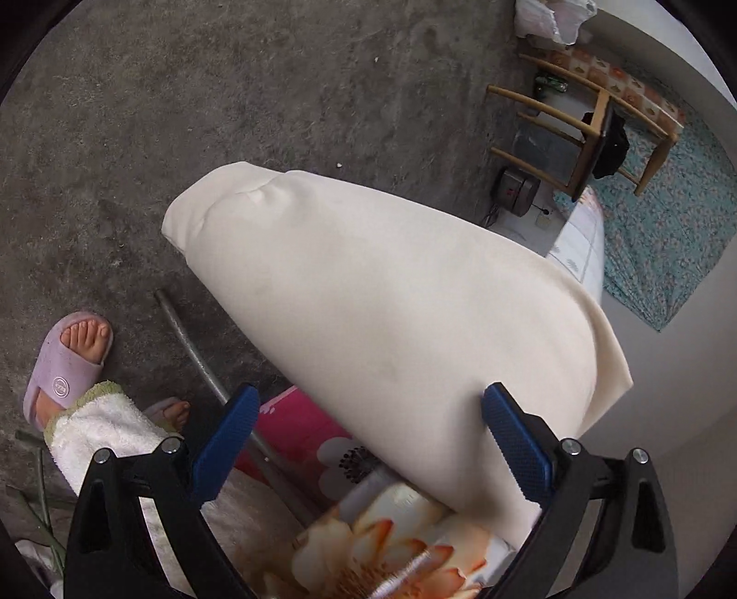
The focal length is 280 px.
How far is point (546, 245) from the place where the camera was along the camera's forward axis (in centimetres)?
158.7

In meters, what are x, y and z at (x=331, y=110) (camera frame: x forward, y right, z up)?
(0.392, -0.061, 0.338)

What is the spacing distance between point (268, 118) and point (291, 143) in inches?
2.55

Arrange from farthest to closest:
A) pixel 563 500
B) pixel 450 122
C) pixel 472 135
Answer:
pixel 472 135, pixel 450 122, pixel 563 500

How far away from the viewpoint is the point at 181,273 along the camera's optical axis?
36.4 centimetres

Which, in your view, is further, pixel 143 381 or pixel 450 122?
pixel 450 122

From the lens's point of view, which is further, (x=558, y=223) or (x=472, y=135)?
(x=558, y=223)

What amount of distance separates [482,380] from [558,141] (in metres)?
1.56

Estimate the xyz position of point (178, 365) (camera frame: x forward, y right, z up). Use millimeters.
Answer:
(445, -360, -105)

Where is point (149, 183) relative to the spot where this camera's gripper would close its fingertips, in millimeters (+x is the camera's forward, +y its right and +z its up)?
(123, -276, 195)

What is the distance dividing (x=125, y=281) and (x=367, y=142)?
0.49 meters

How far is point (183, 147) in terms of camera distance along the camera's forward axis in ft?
0.86

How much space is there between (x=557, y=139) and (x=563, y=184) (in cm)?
46.0

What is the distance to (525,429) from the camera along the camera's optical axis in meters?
0.08

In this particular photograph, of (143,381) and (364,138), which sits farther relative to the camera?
(364,138)

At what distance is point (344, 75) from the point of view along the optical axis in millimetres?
351

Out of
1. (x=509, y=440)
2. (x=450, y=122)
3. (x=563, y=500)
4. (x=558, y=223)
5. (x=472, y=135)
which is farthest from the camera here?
(x=558, y=223)

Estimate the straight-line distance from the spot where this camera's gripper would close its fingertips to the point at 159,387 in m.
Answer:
0.52

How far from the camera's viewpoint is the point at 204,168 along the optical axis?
30.3 cm

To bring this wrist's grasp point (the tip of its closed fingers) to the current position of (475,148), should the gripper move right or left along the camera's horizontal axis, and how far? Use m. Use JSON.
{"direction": "right", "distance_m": 0.379}

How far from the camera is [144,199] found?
259 millimetres

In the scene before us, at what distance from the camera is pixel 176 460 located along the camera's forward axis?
57mm

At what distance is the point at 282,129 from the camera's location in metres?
0.35

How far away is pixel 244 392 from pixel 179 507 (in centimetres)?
5.6

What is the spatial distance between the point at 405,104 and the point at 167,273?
1.849 ft

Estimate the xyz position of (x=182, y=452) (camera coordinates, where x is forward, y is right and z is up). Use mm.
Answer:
(61, -53, -41)

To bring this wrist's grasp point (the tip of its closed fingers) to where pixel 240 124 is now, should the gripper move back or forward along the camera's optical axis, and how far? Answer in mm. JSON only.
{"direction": "forward", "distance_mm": 170}
